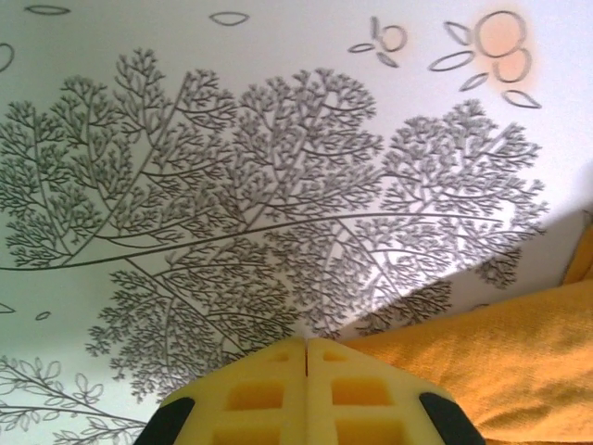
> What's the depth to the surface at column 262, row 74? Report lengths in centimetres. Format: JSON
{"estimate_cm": 7.9}
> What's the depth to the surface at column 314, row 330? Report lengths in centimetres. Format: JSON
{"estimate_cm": 9.5}
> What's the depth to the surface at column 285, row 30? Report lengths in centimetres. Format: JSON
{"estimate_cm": 7.7}
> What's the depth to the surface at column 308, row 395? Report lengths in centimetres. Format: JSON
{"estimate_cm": 6.4}
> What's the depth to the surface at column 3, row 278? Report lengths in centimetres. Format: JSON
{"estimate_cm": 8.6}
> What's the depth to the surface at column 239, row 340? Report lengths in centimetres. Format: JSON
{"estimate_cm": 9.4}
